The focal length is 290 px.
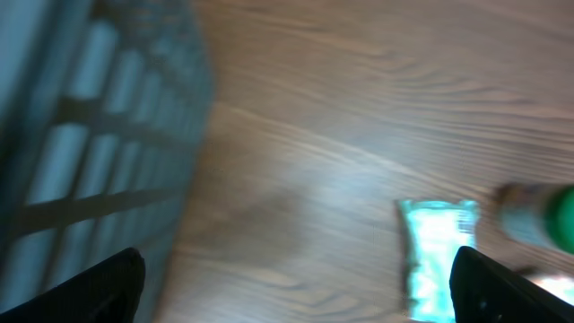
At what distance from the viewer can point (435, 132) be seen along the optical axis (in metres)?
0.337

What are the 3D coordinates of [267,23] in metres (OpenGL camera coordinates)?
(-0.024, 0.164, -0.343)

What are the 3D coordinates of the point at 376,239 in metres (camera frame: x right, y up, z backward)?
(0.099, -0.086, -0.327)

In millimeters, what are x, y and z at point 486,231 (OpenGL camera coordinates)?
(227, -78, -330)

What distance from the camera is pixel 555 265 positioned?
1.079 feet

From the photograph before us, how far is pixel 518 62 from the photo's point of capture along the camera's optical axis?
0.345 meters

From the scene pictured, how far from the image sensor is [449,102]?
1.116 ft

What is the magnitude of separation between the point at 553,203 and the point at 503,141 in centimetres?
10.0

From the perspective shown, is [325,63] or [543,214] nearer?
[543,214]

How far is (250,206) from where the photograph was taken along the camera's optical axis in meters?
0.328

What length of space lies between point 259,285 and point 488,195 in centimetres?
28.1

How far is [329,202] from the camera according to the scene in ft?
1.080

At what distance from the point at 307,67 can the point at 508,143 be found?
0.253 m

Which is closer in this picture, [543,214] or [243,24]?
[543,214]

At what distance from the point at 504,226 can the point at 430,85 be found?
0.177m

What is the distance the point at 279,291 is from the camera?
0.322 m

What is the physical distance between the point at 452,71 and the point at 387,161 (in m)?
0.135

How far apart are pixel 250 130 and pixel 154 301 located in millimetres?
210

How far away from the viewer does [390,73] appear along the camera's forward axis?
0.341 meters

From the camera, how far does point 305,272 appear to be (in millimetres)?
323
